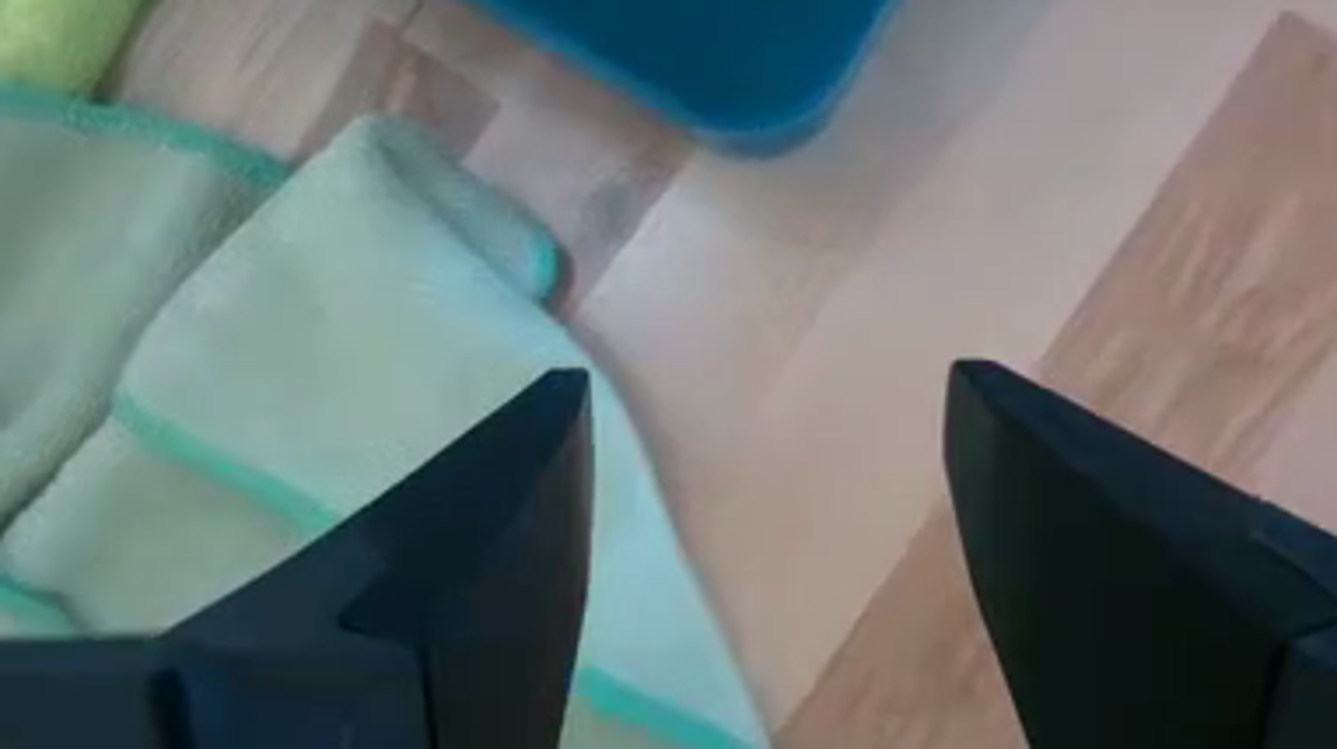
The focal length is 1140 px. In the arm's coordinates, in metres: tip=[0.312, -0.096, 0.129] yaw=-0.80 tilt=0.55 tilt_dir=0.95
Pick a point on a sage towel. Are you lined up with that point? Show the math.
Sage towel: pixel (54, 365)
Where the gripper would land: (778, 430)
Gap right in the image ≈ -0.164 m
Gap up in the image ≈ 0.015 m
Image right, in the arm's axes = (cos(yaw), sin(yaw)) = (cos(-0.80), sin(-0.80)) = (0.697, -0.717)
Image up, in the arm's axes = (-sin(yaw), cos(yaw)) = (0.717, 0.697)
Move = gap right × image right + gap up × image up = -0.164 × (0.697, -0.717) + 0.015 × (0.717, 0.697) = (-0.104, 0.128) m
Target = tip + move = (0.312, -0.096) + (-0.104, 0.128) = (0.208, 0.032) m
Distance to move = √((-0.104)² + 0.128²) = 0.165 m
Lined up (within 0.02 m)? 0.165 ≥ 0.02, so no
